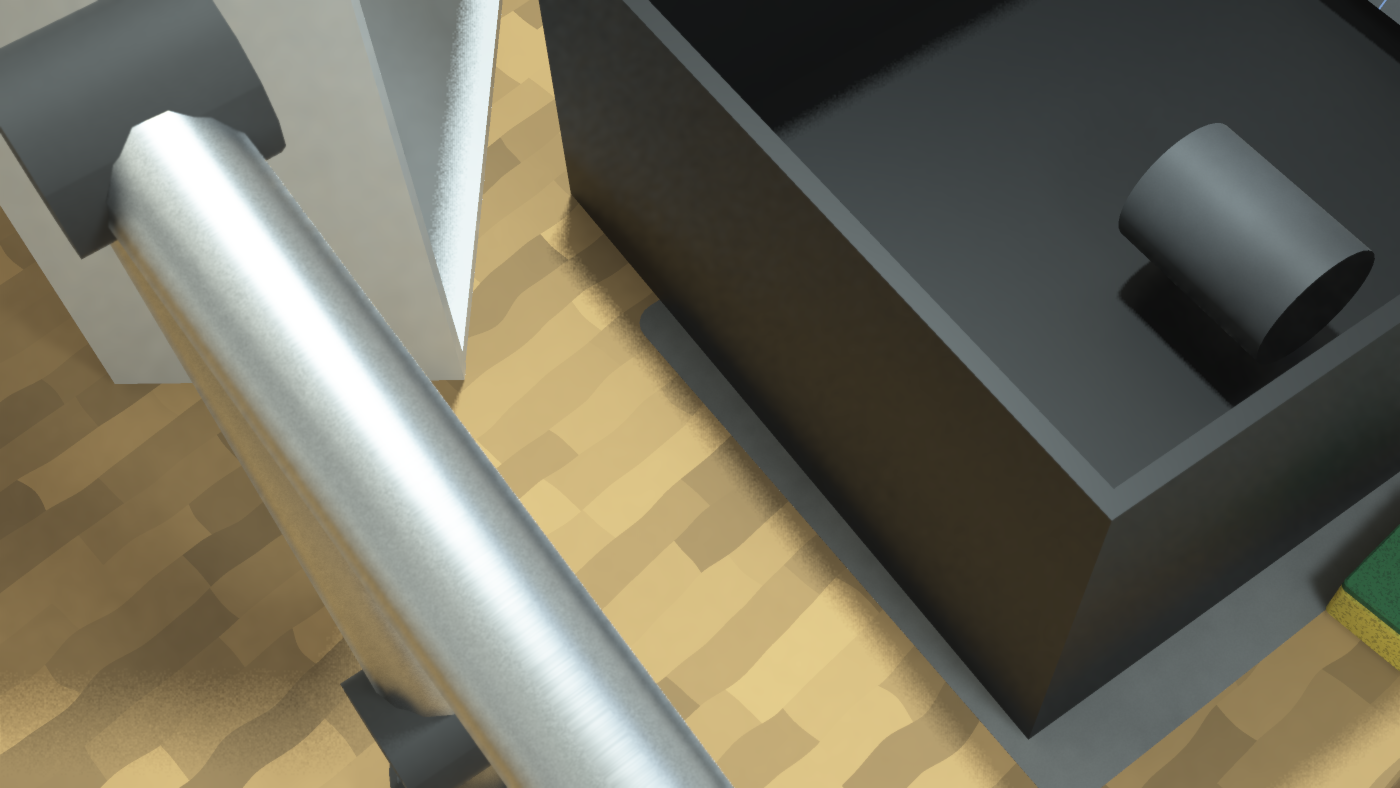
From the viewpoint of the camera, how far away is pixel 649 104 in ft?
2.466

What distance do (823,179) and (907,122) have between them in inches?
2.56

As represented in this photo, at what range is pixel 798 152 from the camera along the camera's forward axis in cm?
94.4

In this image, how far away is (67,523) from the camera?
837 mm

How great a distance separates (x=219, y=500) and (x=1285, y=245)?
545mm

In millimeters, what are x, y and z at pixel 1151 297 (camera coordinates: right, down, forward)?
(244, -52, 882)

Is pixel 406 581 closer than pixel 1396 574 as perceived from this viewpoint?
Yes

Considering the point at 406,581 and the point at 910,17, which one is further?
the point at 910,17

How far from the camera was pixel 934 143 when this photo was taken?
3.097ft

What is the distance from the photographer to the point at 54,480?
85.1 cm

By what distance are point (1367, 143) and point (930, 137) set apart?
24.8 centimetres

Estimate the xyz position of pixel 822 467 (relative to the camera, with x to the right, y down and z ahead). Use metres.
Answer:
(0.061, 0.036, 0.808)

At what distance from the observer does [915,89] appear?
3.171 ft

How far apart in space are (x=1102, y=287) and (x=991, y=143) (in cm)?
11.5

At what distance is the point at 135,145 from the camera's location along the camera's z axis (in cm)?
44.5

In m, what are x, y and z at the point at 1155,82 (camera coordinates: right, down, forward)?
(0.268, -0.183, 0.962)

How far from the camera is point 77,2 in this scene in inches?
25.25

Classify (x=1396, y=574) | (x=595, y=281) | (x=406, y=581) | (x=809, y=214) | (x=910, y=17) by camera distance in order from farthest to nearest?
(x=910, y=17), (x=595, y=281), (x=1396, y=574), (x=809, y=214), (x=406, y=581)

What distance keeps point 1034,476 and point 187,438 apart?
47.0 centimetres

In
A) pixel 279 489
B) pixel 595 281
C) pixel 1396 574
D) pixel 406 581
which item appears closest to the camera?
pixel 406 581

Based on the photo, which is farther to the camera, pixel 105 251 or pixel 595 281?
pixel 595 281

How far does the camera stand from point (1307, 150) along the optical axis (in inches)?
36.65

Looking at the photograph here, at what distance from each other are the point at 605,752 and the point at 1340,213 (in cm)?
65.8
